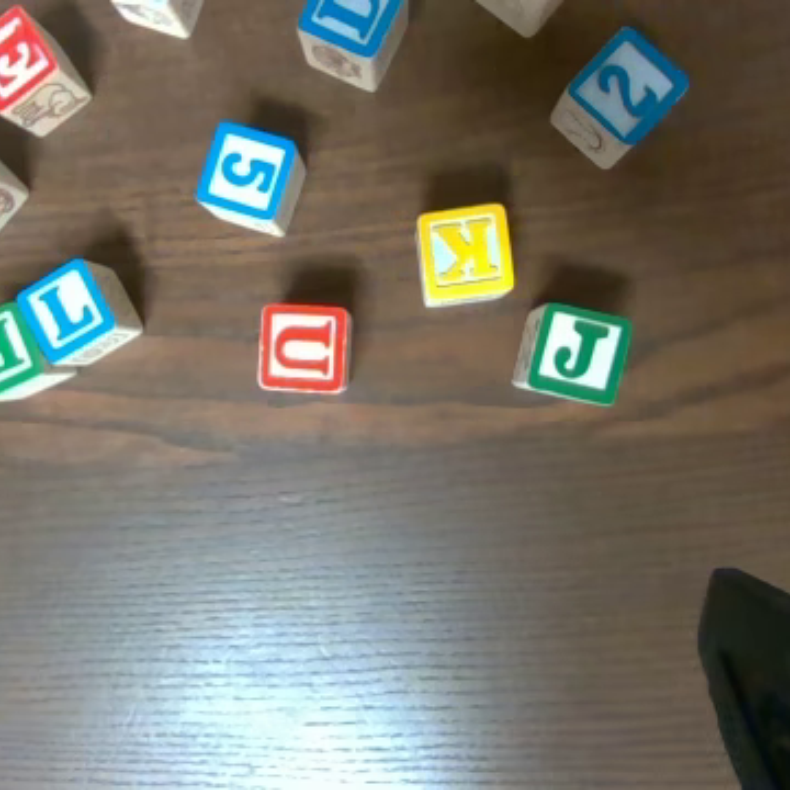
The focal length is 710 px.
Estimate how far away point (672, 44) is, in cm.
26.2
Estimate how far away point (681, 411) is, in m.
0.266
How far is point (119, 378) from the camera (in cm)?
29.3
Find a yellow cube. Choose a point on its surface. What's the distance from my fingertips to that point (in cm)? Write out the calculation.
Where the fingertips would meet: pixel (312, 653), depth ≈ 9.5 cm
Yellow cube: pixel (464, 233), depth ≈ 24.4 cm
Ahead = object depth - fingertip depth = 24.4 - 9.5 = 14.9 cm
Right of the fingertips ≈ 5.2 cm
Down from the fingertips ≈ -8.9 cm
Straight-line distance = √(ahead² + right² + down²) = √(14.9² + 5.2² + (-8.9)²) = 18.1 cm
